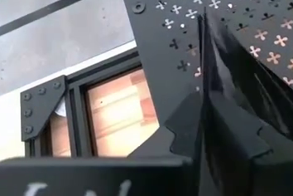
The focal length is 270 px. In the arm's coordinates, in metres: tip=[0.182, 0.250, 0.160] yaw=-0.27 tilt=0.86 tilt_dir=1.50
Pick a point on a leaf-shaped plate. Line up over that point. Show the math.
Leaf-shaped plate: at (262, 98)
Going straight down, the gripper lands at: (216, 126)
Gap right in the picture ≈ 0.024 m
Gap up in the picture ≈ 0.007 m
Picture right, in the arm's axes = (cos(yaw), sin(yaw)) = (cos(-0.27), sin(-0.27)) = (0.964, -0.267)
Picture up, in the arm's axes = (-sin(yaw), cos(yaw)) = (0.267, 0.964)
Move = gap right · picture right + gap up · picture up = 0.024 · (0.964, -0.267) + 0.007 · (0.267, 0.964) = (0.025, 0.000) m
Target = tip + move = (0.182, 0.250) + (0.025, 0.000) = (0.207, 0.250) m
Length of the move = √(0.025² + 0.000²) = 0.025 m
Lined up before the move (within 0.02 m)? 0.025 ≥ 0.02, so no
